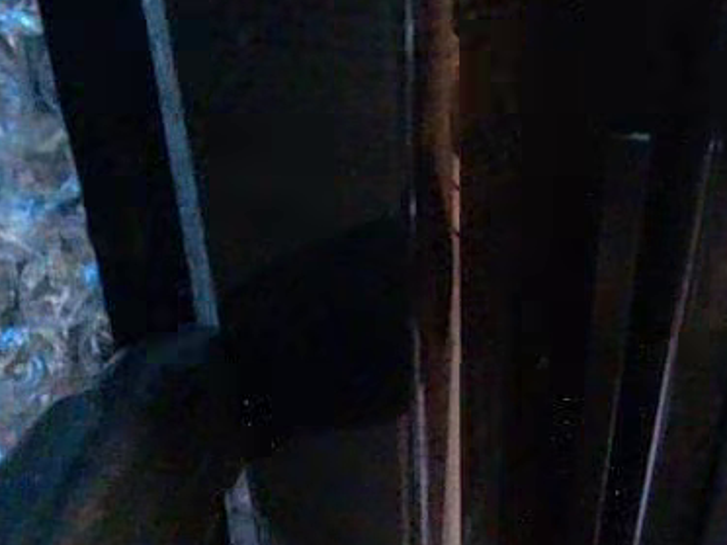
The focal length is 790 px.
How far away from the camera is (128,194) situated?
9.6 cm

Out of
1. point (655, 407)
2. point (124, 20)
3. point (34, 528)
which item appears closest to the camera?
point (34, 528)

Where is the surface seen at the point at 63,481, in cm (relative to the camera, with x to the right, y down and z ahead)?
(-2.4, 1.7, 6.6)

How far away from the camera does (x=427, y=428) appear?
0.10 meters

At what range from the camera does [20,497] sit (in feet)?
0.21

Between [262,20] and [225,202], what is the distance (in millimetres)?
19

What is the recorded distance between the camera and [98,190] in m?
0.10

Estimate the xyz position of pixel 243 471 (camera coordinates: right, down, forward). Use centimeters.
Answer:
(-1.5, 2.6, 10.3)

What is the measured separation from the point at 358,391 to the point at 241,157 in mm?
29

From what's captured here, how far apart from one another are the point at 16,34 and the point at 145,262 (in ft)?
0.09

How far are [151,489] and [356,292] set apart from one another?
29mm

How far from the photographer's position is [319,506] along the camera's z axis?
0.10 meters

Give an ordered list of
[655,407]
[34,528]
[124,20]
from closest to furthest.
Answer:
[34,528], [124,20], [655,407]

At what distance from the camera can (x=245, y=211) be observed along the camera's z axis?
0.09 metres

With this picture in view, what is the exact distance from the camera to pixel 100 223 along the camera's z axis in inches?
3.87

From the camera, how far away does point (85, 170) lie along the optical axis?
3.78 inches

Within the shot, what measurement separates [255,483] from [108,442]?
1.40 inches

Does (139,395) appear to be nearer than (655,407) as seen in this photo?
Yes

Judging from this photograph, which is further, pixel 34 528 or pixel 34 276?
pixel 34 276

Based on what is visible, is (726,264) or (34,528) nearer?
(34,528)

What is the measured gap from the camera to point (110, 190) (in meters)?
0.10

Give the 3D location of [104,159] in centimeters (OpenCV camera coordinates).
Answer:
(-2.9, -1.3, 9.5)

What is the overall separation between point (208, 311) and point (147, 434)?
26 millimetres
